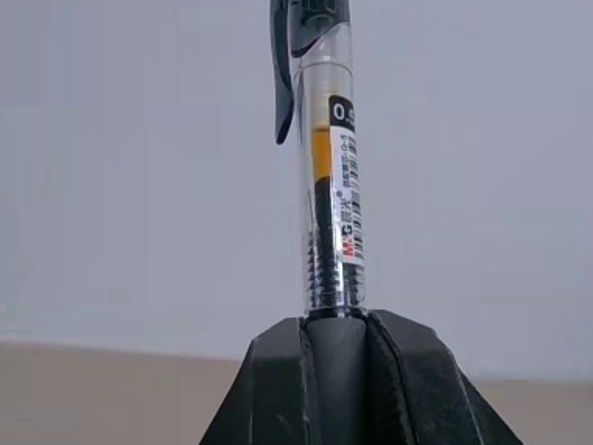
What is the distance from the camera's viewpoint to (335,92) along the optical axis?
11.7 centimetres

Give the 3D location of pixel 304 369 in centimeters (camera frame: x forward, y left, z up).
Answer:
(7.8, -0.1, -1.9)

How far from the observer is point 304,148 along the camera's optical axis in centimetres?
11.5

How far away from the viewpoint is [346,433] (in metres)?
0.084

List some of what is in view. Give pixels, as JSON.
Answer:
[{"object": "clear-barrelled pen", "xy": [327, 140]}]

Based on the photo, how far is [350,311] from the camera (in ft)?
0.318

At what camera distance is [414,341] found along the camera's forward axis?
8.3 cm

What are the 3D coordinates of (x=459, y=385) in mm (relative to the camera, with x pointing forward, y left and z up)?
(72, -20, -19)

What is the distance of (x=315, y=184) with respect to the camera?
0.361ft

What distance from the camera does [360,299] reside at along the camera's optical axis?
10.0 centimetres

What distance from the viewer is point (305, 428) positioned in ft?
0.215
